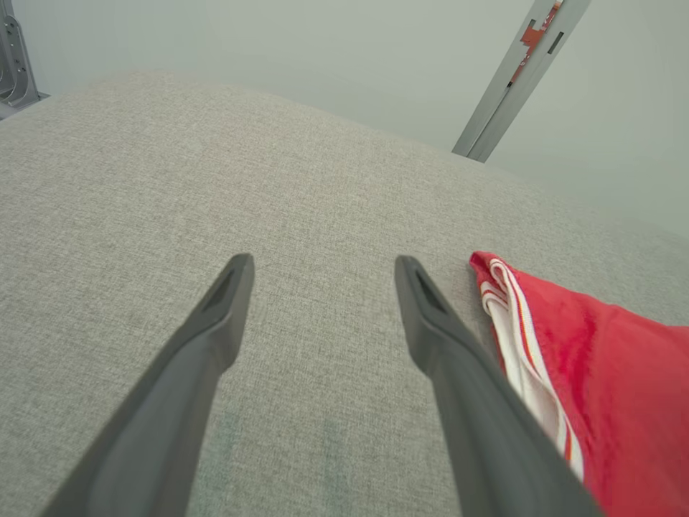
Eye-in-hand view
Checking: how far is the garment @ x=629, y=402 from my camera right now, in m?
0.203
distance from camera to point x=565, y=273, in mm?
298
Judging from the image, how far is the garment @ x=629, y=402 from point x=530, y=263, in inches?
4.7
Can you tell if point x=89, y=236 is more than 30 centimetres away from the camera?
no
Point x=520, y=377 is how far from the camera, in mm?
196
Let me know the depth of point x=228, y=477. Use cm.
14.3
